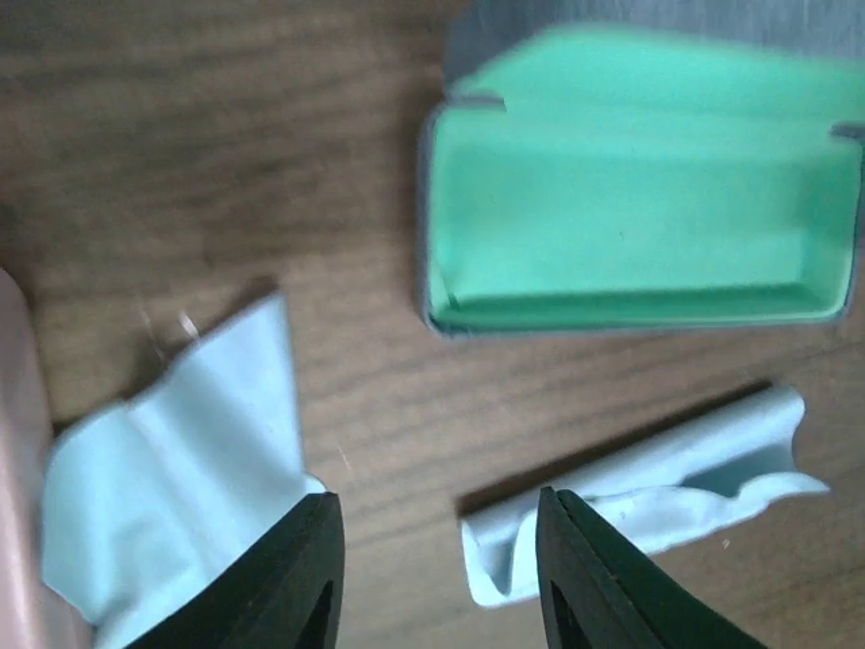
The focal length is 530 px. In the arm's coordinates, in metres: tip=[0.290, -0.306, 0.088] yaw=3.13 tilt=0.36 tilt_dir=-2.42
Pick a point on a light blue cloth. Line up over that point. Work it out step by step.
Light blue cloth: pixel (223, 419)
Going straight down, the gripper lands at: (373, 391)
Gap right in the image ≈ -0.045 m
Gap up in the image ≈ -0.002 m
Image right, in the arm's axes = (cos(yaw), sin(yaw)) = (cos(3.13), sin(3.13)) = (-1.000, 0.012)
Image up, in the arm's axes = (-sin(yaw), cos(yaw)) = (-0.012, -1.000)
Move = gap right · image right + gap up · image up = -0.045 · (-1.000, 0.012) + (-0.002) · (-0.012, -1.000) = (0.045, 0.001) m
Target = tip + move = (0.290, -0.306) + (0.045, 0.001) = (0.335, -0.305) m
Distance to move = √(0.045² + 0.001²) = 0.045 m
Lined up already (within 0.02 m)? 0.045 ≥ 0.02, so no
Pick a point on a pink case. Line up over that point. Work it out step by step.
Pink case: pixel (37, 621)
Going straight down, the gripper lands at: (373, 391)
Gap right in the image ≈ -0.090 m
Gap up in the image ≈ -0.042 m
Image right, in the arm's axes = (cos(yaw), sin(yaw)) = (cos(3.13), sin(3.13)) = (-1.000, 0.012)
Image up, in the arm's axes = (-sin(yaw), cos(yaw)) = (-0.012, -1.000)
Move = gap right · image right + gap up · image up = -0.090 · (-1.000, 0.012) + (-0.042) · (-0.012, -1.000) = (0.091, 0.041) m
Target = tip + move = (0.290, -0.306) + (0.091, 0.041) = (0.381, -0.265) m
Distance to move = √(0.091² + 0.041²) = 0.100 m
Lined up already (within 0.02 m)? 0.100 ≥ 0.02, so no
